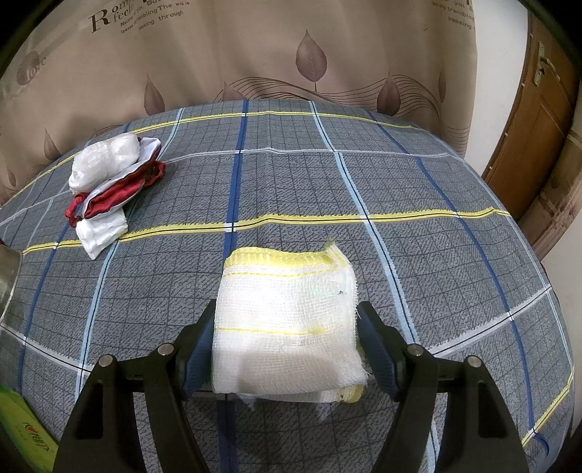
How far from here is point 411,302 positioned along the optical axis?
0.397ft

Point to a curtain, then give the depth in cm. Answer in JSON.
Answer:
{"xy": [291, 54], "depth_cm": 25.4}

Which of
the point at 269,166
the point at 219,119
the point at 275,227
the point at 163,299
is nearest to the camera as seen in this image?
the point at 163,299

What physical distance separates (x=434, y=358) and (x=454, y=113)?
404 millimetres

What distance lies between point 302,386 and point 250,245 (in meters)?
0.094

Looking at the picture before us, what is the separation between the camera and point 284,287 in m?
0.099

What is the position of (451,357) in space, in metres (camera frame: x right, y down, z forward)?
(0.094, 0.065, 0.094)

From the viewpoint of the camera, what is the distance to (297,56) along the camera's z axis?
10.14 inches

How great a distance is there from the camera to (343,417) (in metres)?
0.082

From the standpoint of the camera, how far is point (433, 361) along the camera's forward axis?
6.0 centimetres

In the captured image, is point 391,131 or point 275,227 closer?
point 275,227

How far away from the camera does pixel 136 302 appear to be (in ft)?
0.376

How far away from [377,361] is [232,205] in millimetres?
145

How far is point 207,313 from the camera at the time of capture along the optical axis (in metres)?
0.093

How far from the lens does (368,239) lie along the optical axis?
5.98 inches

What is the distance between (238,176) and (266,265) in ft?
0.394

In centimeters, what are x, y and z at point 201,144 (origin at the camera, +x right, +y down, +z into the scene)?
(-10.6, -12.2, 23.4)

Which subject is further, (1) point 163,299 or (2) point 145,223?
(2) point 145,223
